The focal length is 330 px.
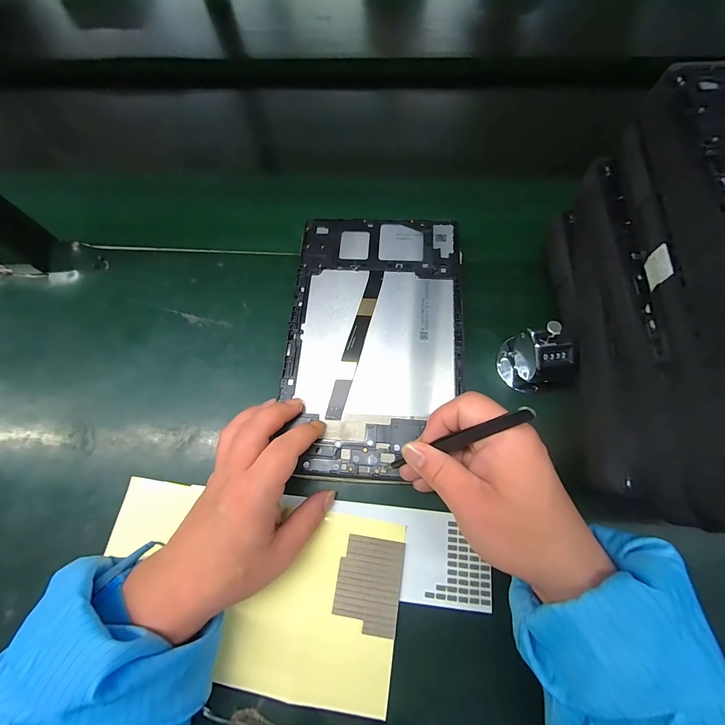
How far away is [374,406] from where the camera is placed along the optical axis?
0.890 feet

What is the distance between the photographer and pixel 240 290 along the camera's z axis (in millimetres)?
342

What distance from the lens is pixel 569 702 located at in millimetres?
162

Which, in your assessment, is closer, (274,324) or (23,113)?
(274,324)

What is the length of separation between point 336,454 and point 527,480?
135 millimetres

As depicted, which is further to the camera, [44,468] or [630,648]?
[44,468]

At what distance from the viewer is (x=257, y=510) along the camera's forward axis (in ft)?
0.682

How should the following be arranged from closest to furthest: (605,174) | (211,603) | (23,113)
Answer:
(211,603), (605,174), (23,113)

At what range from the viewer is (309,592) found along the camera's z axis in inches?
9.63

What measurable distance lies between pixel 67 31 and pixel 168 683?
1234 mm

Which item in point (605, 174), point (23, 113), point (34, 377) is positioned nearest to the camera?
point (605, 174)

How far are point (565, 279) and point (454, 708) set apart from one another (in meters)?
0.328

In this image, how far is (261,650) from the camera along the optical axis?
233mm

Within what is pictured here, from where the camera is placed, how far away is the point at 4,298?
35.0 centimetres

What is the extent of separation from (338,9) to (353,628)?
42.05 inches

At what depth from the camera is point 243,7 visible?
0.672 metres

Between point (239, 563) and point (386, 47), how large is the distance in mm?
1067

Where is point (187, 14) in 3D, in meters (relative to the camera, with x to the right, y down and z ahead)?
(-0.350, -0.695, 0.658)

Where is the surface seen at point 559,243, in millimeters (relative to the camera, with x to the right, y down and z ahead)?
(175, -106, 293)

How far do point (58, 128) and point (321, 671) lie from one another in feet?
3.541

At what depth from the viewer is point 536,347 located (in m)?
0.253

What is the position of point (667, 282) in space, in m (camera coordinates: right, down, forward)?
(0.169, -0.045, 0.183)

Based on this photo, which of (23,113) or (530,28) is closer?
(23,113)
